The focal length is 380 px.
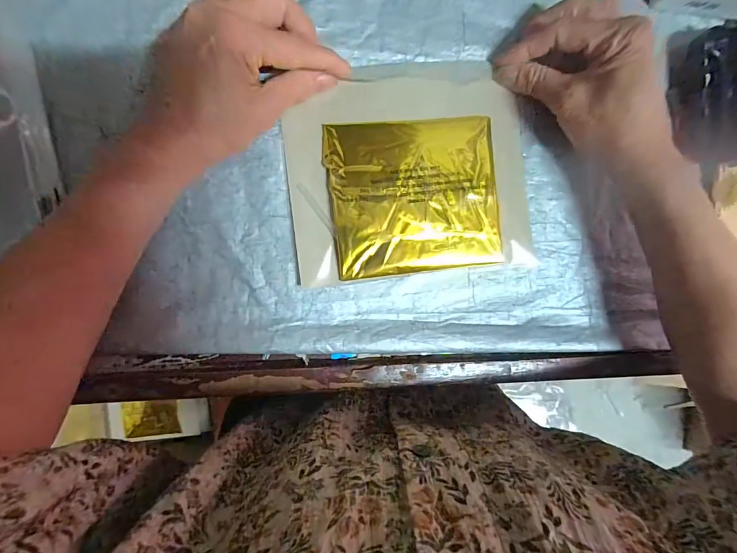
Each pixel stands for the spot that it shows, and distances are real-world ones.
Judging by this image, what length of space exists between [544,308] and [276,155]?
10.19 inches

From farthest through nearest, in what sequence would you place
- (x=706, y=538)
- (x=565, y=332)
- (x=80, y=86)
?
(x=565, y=332) > (x=80, y=86) > (x=706, y=538)

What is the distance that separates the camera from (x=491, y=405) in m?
0.395

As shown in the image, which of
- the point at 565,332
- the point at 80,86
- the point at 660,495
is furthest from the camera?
the point at 565,332

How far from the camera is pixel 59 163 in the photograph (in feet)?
0.871

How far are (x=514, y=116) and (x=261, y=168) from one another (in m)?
0.212

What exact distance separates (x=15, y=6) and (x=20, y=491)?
0.996 ft

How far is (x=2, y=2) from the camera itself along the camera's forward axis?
25.1cm

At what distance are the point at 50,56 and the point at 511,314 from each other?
39.6 cm

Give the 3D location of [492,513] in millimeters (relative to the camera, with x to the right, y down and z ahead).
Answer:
(67, 128, 204)

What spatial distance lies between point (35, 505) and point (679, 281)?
1.378 ft

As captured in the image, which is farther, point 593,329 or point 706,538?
point 593,329

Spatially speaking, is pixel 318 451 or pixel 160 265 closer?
pixel 318 451

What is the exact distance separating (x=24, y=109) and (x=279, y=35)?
184 millimetres

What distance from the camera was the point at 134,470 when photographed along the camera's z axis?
0.261 metres

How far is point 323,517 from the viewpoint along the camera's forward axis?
0.196 meters

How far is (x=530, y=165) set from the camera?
0.320 meters

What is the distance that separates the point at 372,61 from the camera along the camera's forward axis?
29.3 cm

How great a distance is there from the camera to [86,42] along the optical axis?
264mm

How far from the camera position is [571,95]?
0.891ft

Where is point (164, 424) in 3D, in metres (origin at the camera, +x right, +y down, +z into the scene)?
(-0.456, 0.330, 0.841)

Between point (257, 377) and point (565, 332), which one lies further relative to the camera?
point (565, 332)

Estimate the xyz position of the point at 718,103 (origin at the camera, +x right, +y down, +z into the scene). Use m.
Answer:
(0.308, -0.152, 0.331)
